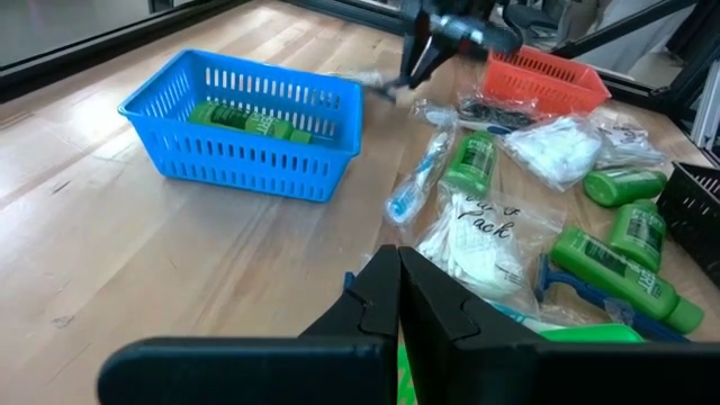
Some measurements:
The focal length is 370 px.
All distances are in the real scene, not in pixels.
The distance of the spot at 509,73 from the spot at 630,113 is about 28.9 centimeters.
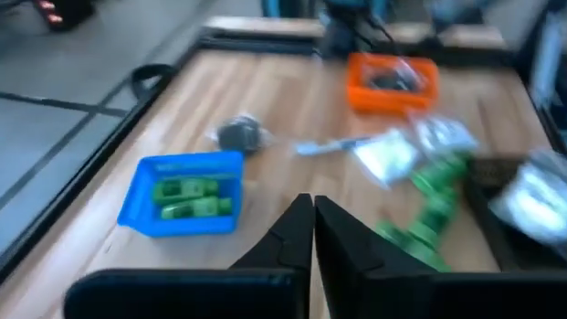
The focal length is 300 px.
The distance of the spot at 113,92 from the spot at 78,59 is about 73.4 centimeters.
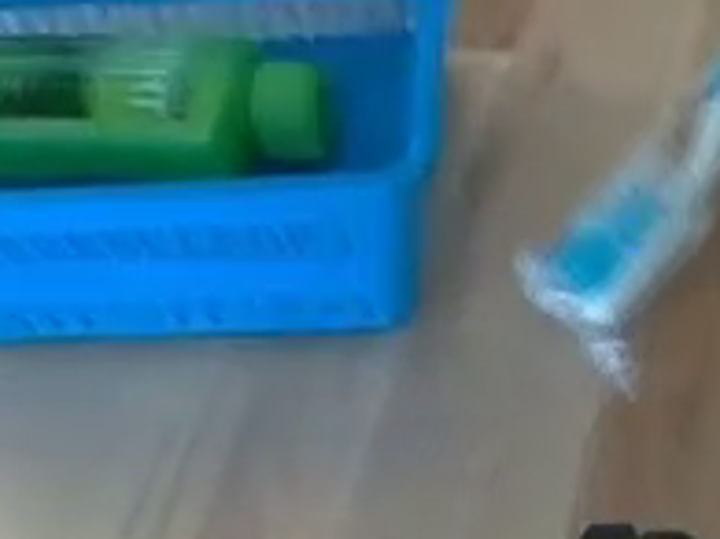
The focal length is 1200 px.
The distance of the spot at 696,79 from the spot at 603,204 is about 6.1 centimeters.
